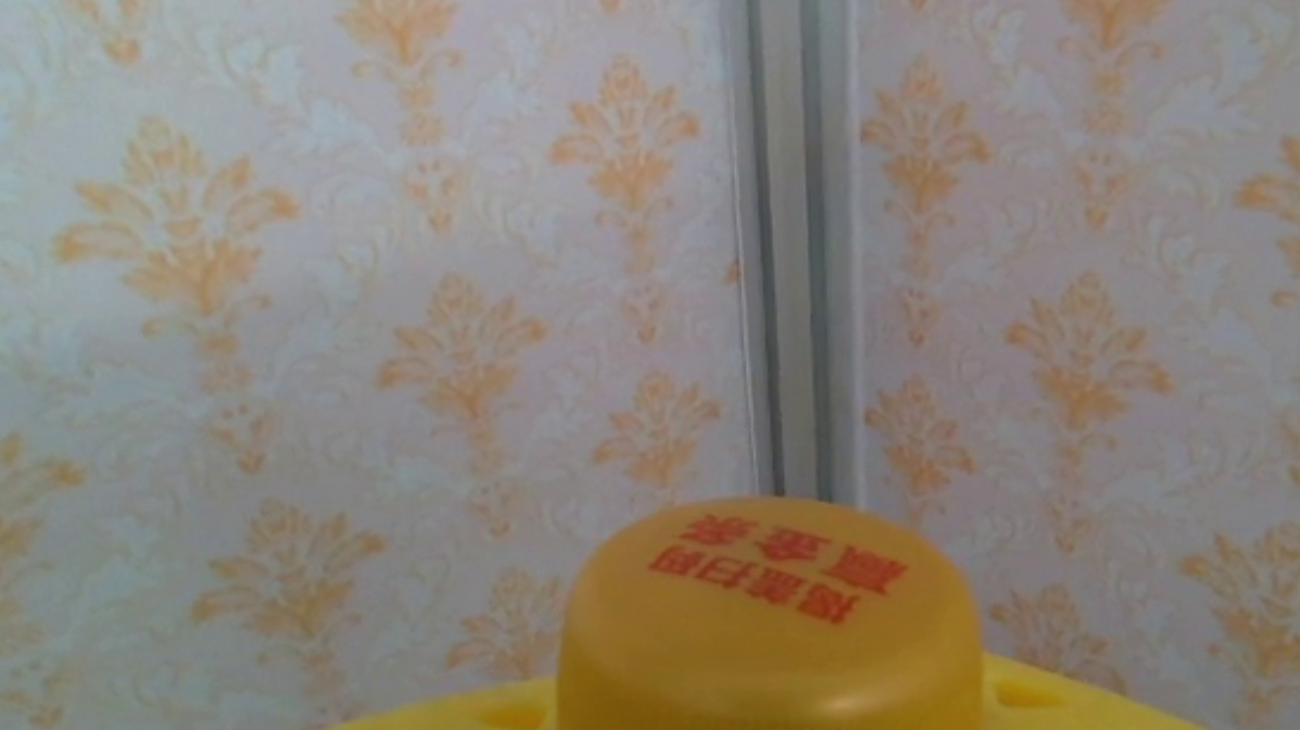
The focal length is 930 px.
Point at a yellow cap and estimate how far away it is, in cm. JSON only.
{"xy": [768, 683], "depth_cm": 6.0}
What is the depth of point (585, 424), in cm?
36.1
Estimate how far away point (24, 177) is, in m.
0.234
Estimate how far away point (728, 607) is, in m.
0.067
